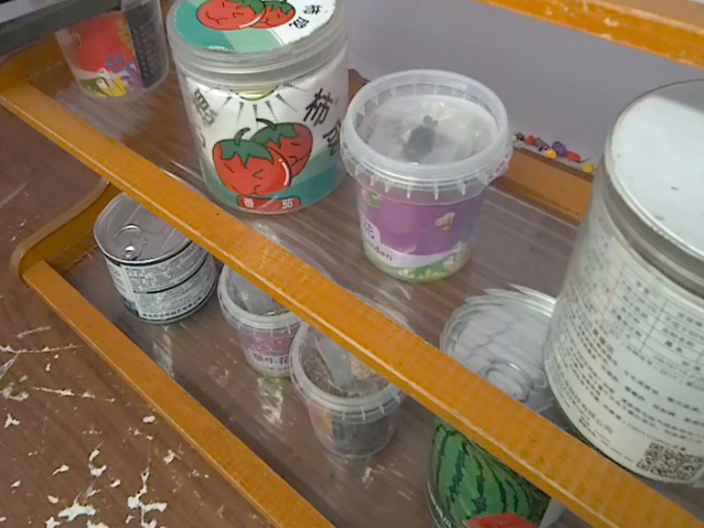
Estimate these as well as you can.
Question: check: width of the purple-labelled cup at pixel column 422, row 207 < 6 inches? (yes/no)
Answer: Yes

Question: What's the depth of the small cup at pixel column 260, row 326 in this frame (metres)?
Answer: Approx. 0.364 metres

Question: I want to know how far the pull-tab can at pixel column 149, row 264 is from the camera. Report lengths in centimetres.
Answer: Approx. 40.2 centimetres

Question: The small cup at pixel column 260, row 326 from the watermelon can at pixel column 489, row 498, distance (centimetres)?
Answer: Approx. 15.1 centimetres

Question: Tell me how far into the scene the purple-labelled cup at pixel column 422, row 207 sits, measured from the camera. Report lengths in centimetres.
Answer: Approx. 24.4 centimetres

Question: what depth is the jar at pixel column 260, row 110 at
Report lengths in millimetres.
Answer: Approx. 270 millimetres

